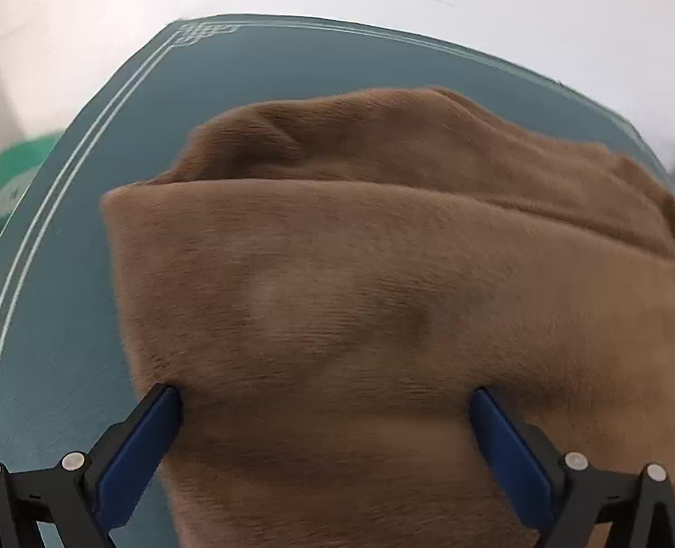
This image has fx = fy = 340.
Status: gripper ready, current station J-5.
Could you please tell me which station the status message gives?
The current station is J-5.
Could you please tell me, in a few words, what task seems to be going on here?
Handling or folding soft fabric
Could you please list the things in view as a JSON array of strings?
["brown plush fabric", "teal surface with pale border lines", "left gripper finger with blue pad", "right gripper finger with blue pad", "green object at the left edge", "whitish background"]
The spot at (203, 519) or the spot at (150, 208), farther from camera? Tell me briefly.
The spot at (150, 208).
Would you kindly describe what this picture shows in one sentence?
A folded piece of soft brown fabric lies on a teal surface with a pale double-line border, with two blue-padded black gripper fingers over it.
